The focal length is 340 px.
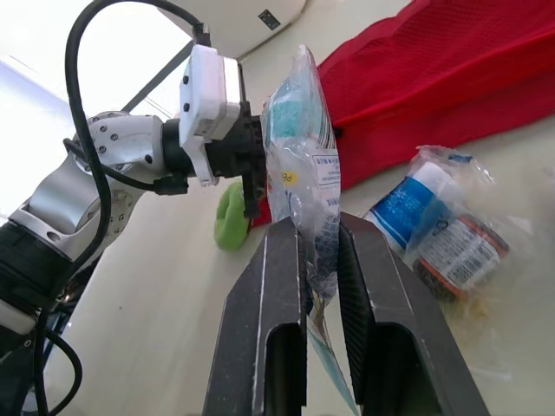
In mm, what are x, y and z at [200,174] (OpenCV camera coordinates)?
(-59, -25, 253)

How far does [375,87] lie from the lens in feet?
0.888

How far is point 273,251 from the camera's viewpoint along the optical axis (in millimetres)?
72

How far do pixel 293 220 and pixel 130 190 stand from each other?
22.4 cm

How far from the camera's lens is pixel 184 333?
0.315 metres

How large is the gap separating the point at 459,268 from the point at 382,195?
0.253 feet

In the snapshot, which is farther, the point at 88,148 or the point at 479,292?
the point at 88,148

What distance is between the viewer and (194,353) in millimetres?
289

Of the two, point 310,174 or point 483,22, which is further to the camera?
point 483,22

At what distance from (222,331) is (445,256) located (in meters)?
0.143

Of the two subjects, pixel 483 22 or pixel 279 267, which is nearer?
pixel 279 267

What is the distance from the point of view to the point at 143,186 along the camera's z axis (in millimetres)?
254

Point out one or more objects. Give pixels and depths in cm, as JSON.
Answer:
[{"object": "plastic packet", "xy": [299, 146], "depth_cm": 8.9}]

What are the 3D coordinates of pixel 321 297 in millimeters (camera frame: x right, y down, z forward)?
(11, 24, 89)

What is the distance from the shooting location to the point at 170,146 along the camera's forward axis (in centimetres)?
25.4

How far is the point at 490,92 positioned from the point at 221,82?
163mm

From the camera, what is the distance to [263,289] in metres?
0.063

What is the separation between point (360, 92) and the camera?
0.280m
